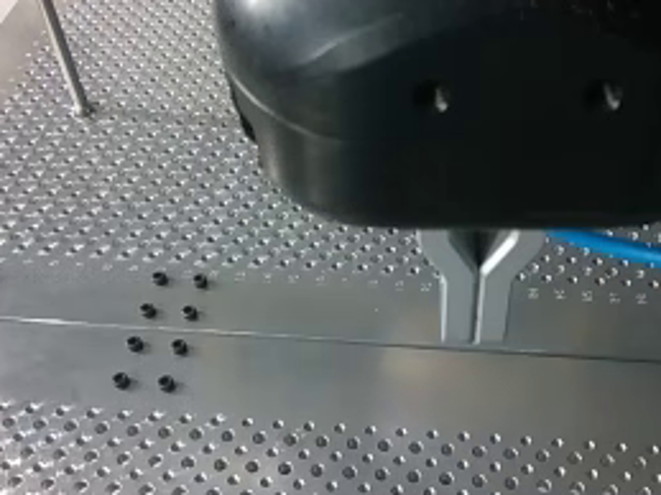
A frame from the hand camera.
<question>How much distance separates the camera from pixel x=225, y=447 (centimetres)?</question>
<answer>49 cm</answer>
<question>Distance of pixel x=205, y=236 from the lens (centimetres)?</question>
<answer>62 cm</answer>
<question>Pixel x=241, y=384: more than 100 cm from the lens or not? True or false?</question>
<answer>False</answer>
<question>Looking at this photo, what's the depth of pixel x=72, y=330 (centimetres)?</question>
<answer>57 cm</answer>
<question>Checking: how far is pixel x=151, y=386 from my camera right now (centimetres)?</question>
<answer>53 cm</answer>
